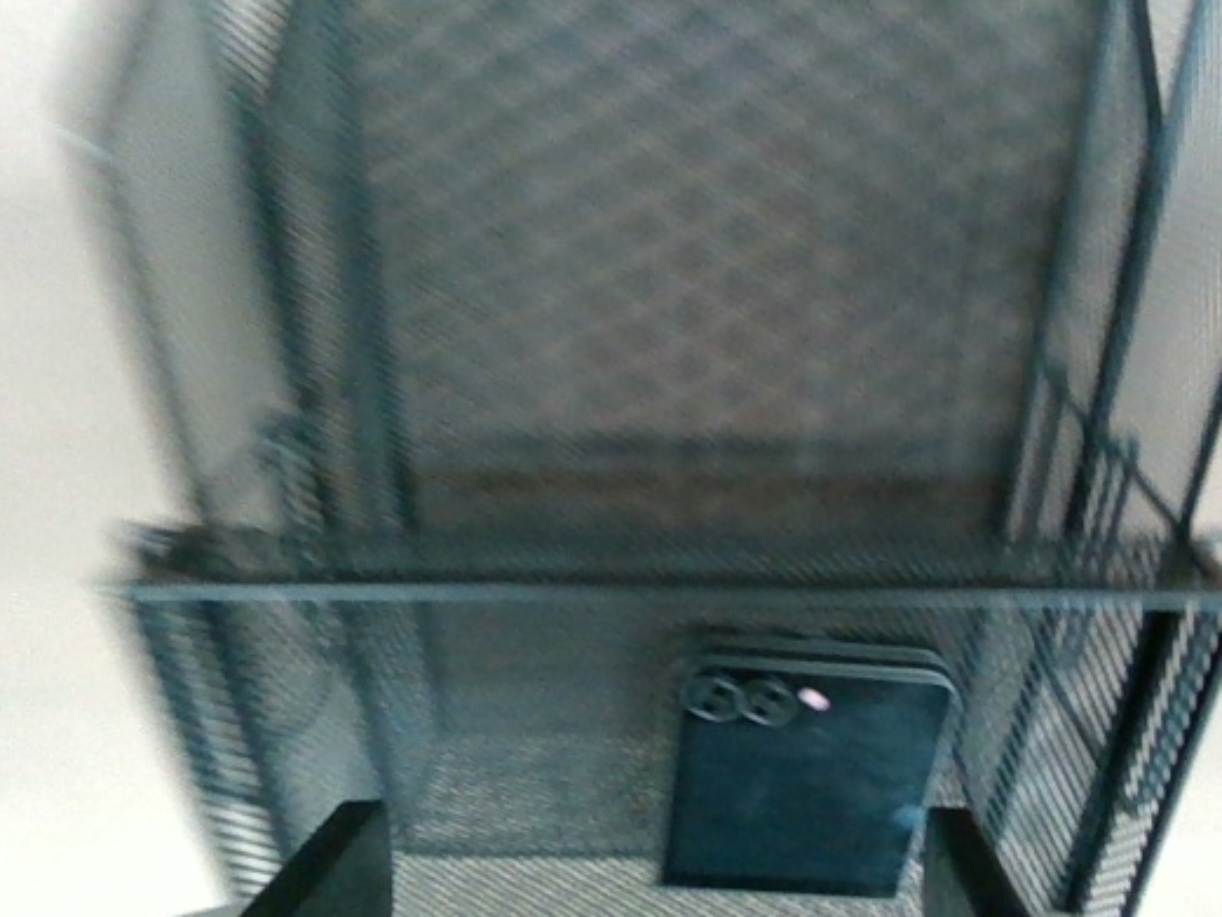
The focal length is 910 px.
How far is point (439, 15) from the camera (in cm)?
27.5
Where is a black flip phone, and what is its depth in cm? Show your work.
Location: (803, 772)
Endpoints: (677, 760), (933, 775)
Size in pixels = sqrt((933 - 677)**2 + (775 - 760)**2) = 256 px
True size ~ 7.0 cm
Distance = focal length * true size / size in pixels = 910 * 7.0 / 256 = 24.9 cm
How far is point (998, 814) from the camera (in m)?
0.357
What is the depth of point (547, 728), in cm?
40.5
